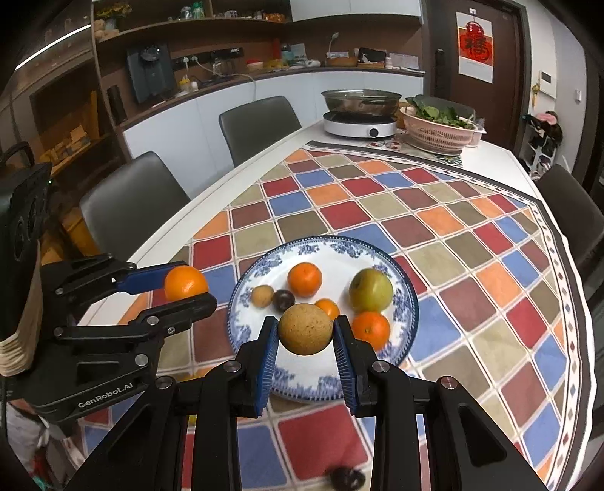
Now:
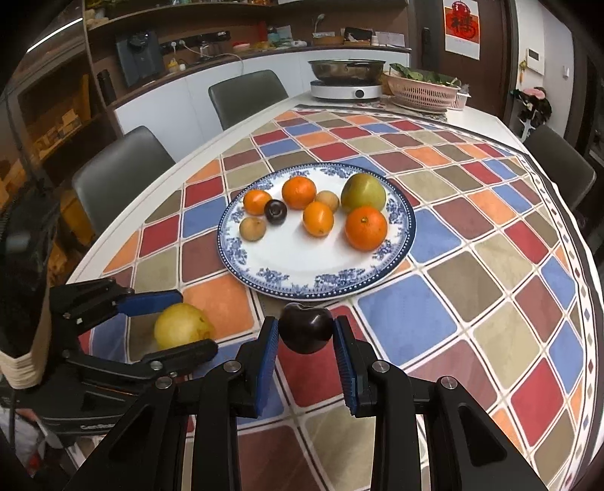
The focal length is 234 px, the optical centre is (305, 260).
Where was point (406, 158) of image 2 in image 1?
[418, 224]
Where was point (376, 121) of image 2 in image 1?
[389, 169]
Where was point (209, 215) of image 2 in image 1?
[218, 287]
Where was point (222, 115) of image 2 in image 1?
[232, 145]
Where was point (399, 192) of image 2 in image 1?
[407, 280]
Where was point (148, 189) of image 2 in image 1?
[155, 236]
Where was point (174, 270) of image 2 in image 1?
[186, 346]
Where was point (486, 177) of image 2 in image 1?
[497, 243]
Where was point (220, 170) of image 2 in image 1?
[228, 226]
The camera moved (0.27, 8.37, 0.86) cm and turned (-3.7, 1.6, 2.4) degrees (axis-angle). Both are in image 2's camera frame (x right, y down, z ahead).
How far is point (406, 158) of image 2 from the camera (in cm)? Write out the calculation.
Same point in image 1: (418, 224)
Lens distortion: too large to triangulate
Estimated depth ≈ 33.6 cm
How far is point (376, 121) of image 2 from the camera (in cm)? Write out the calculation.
Same point in image 1: (389, 169)
Lens distortion: too large to triangulate
Estimated depth ≈ 46.9 cm
